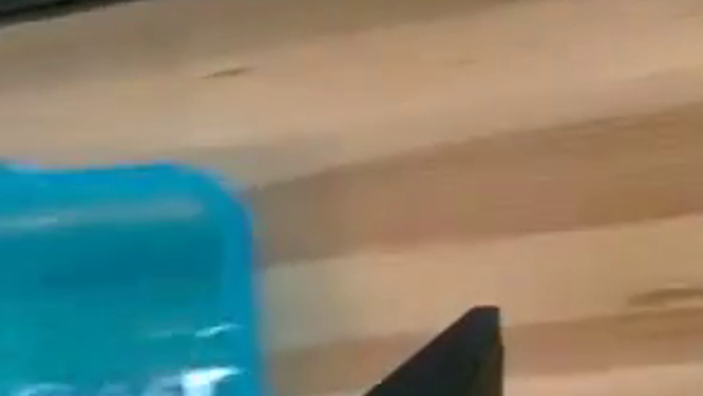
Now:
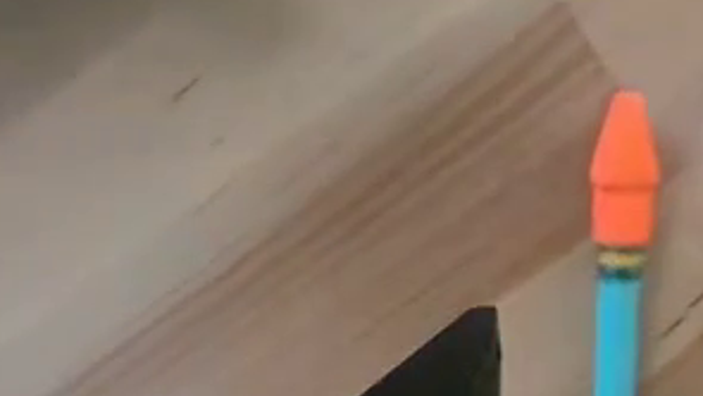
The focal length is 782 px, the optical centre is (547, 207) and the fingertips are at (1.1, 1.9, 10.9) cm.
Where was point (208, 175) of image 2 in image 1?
[661, 63]
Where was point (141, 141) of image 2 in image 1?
[641, 31]
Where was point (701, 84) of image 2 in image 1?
out of view
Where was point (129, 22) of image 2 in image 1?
out of view
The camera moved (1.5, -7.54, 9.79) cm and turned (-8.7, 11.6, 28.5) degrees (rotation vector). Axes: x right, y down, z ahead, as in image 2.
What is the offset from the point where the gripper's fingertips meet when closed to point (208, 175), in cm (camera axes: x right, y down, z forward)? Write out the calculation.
In image 1: (661, 63)
Lens distortion: small
Corrected for the turn = (661, 63) rotated by (8.7, -11.6, -28.5) degrees = (393, -60)
Parallax in y = -60 − 175 = -235 px
Pixels from centre = -60 − 207 = -267 px
Depth = (focal length × move down − pixels from centre × move ahead) ÷ parallax = (782 × (-7.54) − (-267) × 9.79) ÷ (-235) = (-5896.28 − (-2613.93)) ÷ (-235) = -3282.35 ÷ (-235) = 14.0 cm
Right of the camera = (x − centre x) × depth ÷ focal length = (208 − 547) × 14.0 ÷ 782 = -6.1 cm
Down from the camera = (y − centre y) × depth ÷ focal length = (175 − 207) × 14.0 ÷ 782 = -0.6 cm
From the fingertips = (right, down, depth) − fingertips = (-6.1, -0.6, 14.0) − (1.1, 1.9, 10.9) = (-7.2, -2.5, 3.1) cm
Between the fingers? no
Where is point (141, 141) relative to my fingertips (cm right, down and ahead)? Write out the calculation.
In image 1: (641, 31)
Lens distortion: small
Corrected for the turn = (641, 31) rotated by (8.7, -11.6, -28.5) degrees = (358, -82)
Parallax in y = -82 − 141 = -223 px
Pixels from centre = -82 − 207 = -289 px
Depth = (focal length × move down − pixels from centre × move ahead) ÷ parallax = (782 × (-7.54) − (-289) × 9.79) ÷ (-223) = (-5896.28 − (-2829.31)) ÷ (-223) = -3066.97 ÷ (-223) = 13.8 cm
Right of the camera = (x − centre x) × depth ÷ focal length = (141 − 547) × 13.8 ÷ 782 = -7.2 cm
Down from the camera = (y − centre y) × depth ÷ focal length = (141 − 207) × 13.8 ÷ 782 = -1.2 cm
From the fingertips = (right, down, depth) − fingertips = (-7.2, -1.2, 13.8) − (1.1, 1.9, 10.9) = (-8.3, -3.1, 2.9) cm
Between the fingers? no
